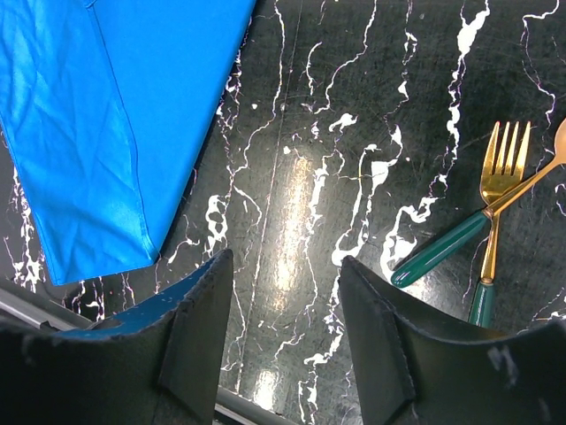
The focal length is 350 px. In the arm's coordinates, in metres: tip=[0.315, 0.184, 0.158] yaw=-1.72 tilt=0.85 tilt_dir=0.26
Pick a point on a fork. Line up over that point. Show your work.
Fork: pixel (500, 176)
Spot straight below the gripper: (358, 221)
Gap right in the image ≈ 0.098 m
Gap up in the image ≈ 0.035 m
Image right, in the arm's axes = (cos(yaw), sin(yaw)) = (cos(-1.72), sin(-1.72)) = (-0.149, -0.989)
Image up, in the arm's axes = (-sin(yaw), cos(yaw)) = (0.989, -0.149)
Move = gap right × image right + gap up × image up = 0.098 × (-0.149, -0.989) + 0.035 × (0.989, -0.149) = (0.020, -0.102) m
New position = tip + move = (0.315, 0.184) + (0.020, -0.102) = (0.335, 0.082) m
Length of the move = √(0.020² + (-0.102)²) = 0.104 m
Lined up before moving (within 0.02 m)? 0.104 ≥ 0.02, so no
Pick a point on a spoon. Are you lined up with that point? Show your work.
Spoon: pixel (425, 260)
Spot straight below the gripper: (358, 221)
Gap right in the image ≈ 0.053 m
Gap up in the image ≈ -0.026 m
Image right, in the arm's axes = (cos(yaw), sin(yaw)) = (cos(-1.72), sin(-1.72)) = (-0.149, -0.989)
Image up, in the arm's axes = (-sin(yaw), cos(yaw)) = (0.989, -0.149)
Move = gap right × image right + gap up × image up = 0.053 × (-0.149, -0.989) + (-0.026) × (0.989, -0.149) = (-0.034, -0.049) m
New position = tip + move = (0.315, 0.184) + (-0.034, -0.049) = (0.281, 0.135) m
Length of the move = √((-0.034)² + (-0.049)²) = 0.060 m
Lined up (within 0.02 m)? 0.060 ≥ 0.02, so no
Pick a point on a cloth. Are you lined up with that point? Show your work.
Cloth: pixel (112, 84)
Spot straight below the gripper: (358, 221)
Gap right in the image ≈ -0.259 m
Gap up in the image ≈ 0.133 m
Image right, in the arm's axes = (cos(yaw), sin(yaw)) = (cos(-1.72), sin(-1.72)) = (-0.149, -0.989)
Image up, in the arm's axes = (-sin(yaw), cos(yaw)) = (0.989, -0.149)
Move = gap right × image right + gap up × image up = -0.259 × (-0.149, -0.989) + 0.133 × (0.989, -0.149) = (0.170, 0.236) m
New position = tip + move = (0.315, 0.184) + (0.170, 0.236) = (0.485, 0.420) m
Length of the move = √(0.170² + 0.236²) = 0.291 m
Lined up (within 0.02 m)? 0.291 ≥ 0.02, so no
